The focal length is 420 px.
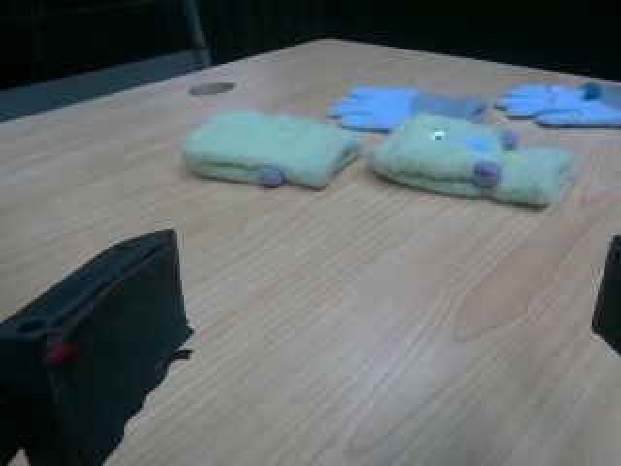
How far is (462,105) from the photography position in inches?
12.41

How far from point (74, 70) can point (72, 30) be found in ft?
0.465

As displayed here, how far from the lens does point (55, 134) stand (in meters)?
0.393

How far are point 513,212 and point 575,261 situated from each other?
0.149 ft

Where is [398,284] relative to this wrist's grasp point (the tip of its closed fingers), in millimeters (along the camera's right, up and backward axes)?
(19, -17, -75)

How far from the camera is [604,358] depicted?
5.63 inches

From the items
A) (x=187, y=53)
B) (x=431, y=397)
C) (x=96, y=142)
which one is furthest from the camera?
(x=187, y=53)

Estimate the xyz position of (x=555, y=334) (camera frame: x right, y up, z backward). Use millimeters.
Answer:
(95, -39, -154)

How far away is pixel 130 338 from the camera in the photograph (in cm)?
7.6

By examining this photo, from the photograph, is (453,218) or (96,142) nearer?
(453,218)

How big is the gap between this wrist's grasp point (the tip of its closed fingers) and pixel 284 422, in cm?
6.9

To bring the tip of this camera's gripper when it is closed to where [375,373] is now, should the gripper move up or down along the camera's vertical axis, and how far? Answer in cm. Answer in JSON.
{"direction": "down", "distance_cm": 4.4}

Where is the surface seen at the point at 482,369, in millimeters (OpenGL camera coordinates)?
(62, -49, -145)

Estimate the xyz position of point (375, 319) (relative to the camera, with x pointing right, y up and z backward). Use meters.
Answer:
(0.027, -0.036, -0.171)

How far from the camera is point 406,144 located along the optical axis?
0.820ft

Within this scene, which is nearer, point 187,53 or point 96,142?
point 96,142

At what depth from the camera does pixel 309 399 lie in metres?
0.145

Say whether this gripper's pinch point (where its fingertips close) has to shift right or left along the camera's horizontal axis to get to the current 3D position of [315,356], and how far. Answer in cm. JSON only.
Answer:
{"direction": "left", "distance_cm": 1.8}

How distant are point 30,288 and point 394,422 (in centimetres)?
18.3

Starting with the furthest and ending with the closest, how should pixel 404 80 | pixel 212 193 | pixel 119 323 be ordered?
pixel 404 80
pixel 212 193
pixel 119 323

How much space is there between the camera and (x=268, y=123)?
0.301 metres

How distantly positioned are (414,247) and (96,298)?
162 millimetres

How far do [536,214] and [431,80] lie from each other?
0.827ft

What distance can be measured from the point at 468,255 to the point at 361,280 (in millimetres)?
54

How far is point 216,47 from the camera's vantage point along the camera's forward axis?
175.1cm

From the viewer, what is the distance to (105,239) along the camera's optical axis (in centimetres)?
24.3

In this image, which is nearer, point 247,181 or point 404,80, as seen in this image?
point 247,181
